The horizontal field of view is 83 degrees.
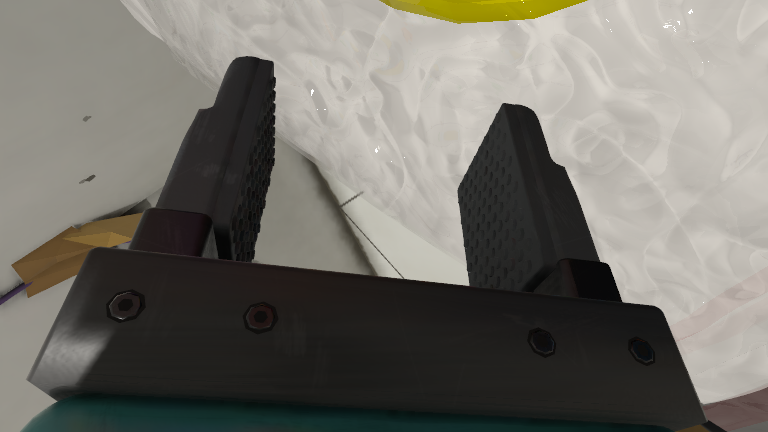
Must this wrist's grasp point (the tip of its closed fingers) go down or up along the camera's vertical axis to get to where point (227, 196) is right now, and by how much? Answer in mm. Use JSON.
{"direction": "down", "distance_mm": 20}

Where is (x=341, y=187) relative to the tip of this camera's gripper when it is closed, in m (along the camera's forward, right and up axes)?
(0.507, -0.061, 0.017)

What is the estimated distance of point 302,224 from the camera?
2.034 ft

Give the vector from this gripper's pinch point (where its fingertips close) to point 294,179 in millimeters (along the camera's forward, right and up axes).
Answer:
(479, -123, 27)

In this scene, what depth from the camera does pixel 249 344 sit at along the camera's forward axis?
0.059 metres

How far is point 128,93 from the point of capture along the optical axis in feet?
1.080

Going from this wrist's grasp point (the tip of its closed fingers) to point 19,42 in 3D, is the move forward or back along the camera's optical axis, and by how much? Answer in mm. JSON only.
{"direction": "forward", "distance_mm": 104}

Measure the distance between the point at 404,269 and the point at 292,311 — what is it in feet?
2.044

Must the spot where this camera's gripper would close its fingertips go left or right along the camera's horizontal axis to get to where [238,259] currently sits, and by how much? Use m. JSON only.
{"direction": "left", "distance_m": 0.029}

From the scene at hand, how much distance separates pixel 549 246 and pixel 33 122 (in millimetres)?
323

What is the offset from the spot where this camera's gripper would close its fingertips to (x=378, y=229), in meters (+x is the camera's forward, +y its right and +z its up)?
(0.523, -0.007, -0.044)

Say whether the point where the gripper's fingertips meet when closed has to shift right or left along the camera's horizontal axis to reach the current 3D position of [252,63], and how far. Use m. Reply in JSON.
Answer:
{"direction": "left", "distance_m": 0.030}

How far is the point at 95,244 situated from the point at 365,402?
0.448 meters

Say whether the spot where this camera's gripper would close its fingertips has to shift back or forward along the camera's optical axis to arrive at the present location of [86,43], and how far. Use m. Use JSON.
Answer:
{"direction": "forward", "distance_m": 0.139}

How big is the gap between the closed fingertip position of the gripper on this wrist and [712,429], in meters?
0.179

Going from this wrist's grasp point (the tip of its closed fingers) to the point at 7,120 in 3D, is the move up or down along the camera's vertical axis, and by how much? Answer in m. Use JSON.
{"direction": "up", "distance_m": 0.033}

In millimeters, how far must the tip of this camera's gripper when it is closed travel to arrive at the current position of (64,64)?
246

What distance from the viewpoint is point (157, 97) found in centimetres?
36.1

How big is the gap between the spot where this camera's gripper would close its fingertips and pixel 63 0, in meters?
0.224

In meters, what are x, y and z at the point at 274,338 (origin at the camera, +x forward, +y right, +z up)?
(0.061, -0.015, -0.017)
